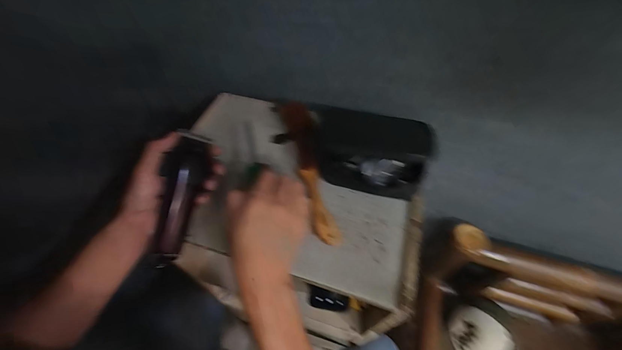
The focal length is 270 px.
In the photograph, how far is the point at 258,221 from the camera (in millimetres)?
308

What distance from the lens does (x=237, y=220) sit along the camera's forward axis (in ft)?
1.005

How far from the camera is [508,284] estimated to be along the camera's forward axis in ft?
2.444

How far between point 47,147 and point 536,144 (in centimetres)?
95.5

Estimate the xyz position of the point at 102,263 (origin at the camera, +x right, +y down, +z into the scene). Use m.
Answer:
(-0.261, 0.111, 0.339)

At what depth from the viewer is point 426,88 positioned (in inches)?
18.53

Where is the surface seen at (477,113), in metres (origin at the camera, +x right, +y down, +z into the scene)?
(0.291, -0.106, 0.472)

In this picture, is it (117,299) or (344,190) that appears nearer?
(344,190)

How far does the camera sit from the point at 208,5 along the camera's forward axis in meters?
0.373

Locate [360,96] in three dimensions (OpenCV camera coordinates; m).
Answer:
(0.093, -0.146, 0.503)

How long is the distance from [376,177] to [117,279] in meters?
0.374

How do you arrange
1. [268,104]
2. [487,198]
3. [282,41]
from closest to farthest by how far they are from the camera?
[282,41] → [268,104] → [487,198]

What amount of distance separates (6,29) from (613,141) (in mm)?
1027

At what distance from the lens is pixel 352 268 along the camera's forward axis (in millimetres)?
349

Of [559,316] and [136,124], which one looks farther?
[559,316]

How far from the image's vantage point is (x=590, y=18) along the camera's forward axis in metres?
0.341

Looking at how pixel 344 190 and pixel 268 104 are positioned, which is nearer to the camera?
pixel 344 190

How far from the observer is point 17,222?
1.825 ft

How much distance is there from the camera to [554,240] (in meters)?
0.636

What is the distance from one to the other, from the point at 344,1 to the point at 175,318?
76.4 centimetres

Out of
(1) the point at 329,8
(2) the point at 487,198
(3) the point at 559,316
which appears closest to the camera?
(1) the point at 329,8

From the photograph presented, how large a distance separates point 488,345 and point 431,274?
0.701 ft

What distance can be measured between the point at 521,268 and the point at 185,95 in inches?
33.96
